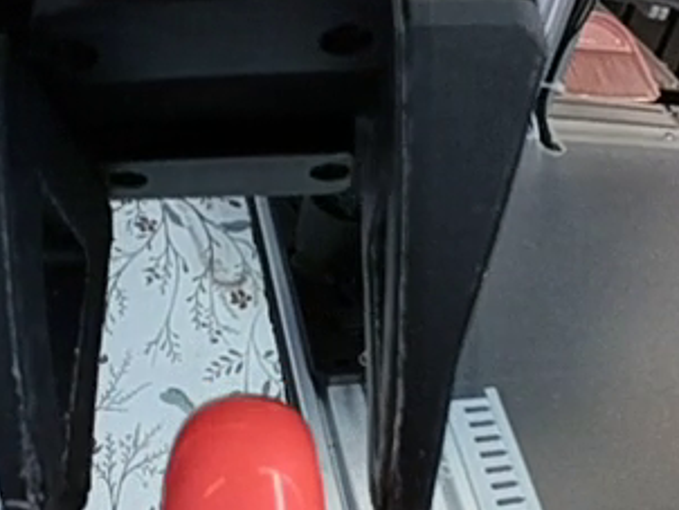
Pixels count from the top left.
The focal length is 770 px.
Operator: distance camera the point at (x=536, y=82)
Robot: 99 mm
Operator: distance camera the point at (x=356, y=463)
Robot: 423 mm
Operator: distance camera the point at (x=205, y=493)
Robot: 87 mm
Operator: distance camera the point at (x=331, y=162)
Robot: 144 mm
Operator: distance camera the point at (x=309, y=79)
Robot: 126 mm
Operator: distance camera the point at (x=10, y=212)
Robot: 95 mm
